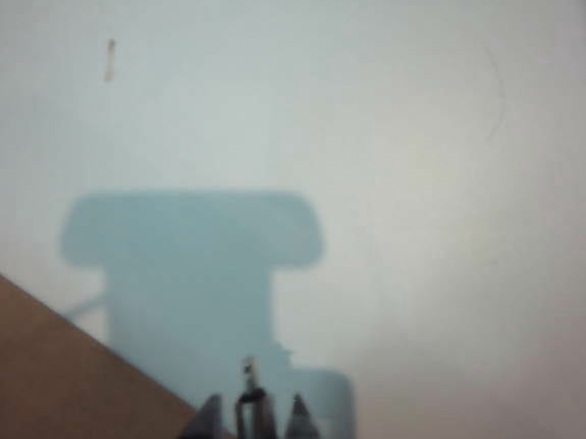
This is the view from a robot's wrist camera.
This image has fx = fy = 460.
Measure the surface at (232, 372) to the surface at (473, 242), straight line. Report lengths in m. 0.089
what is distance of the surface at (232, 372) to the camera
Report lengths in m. 0.155
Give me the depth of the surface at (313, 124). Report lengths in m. 0.149
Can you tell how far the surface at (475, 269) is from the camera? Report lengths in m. 0.145
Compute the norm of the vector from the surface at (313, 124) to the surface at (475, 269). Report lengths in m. 0.069
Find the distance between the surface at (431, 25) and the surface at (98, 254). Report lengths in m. 0.131
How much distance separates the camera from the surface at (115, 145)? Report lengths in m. 0.156
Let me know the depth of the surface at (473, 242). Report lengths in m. 0.145
